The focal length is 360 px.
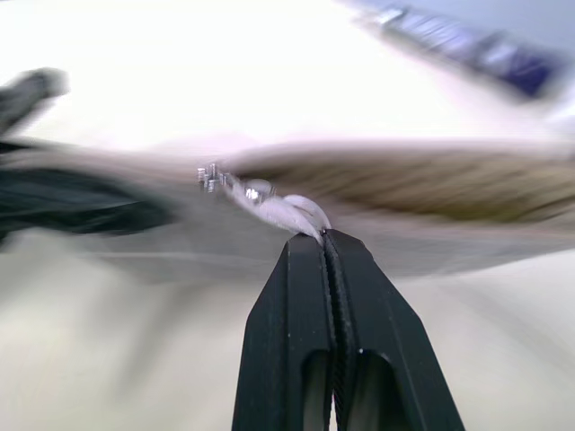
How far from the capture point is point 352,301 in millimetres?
66

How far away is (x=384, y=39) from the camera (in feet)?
1.722

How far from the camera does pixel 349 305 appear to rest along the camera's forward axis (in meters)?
0.066

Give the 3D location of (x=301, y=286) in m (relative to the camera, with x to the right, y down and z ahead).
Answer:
(0.004, 0.014, 0.069)

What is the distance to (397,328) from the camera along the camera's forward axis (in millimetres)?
63

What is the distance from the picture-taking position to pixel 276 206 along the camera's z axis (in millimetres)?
94

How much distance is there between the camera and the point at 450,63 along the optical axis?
0.493m

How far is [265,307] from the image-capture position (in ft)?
0.220

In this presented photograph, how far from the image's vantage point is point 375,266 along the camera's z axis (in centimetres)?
7.6

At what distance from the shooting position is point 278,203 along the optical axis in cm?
9.4

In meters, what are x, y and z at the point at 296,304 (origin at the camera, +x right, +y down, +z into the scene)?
(0.003, 0.016, 0.065)

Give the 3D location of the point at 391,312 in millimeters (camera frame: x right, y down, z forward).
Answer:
(20, 18, 65)
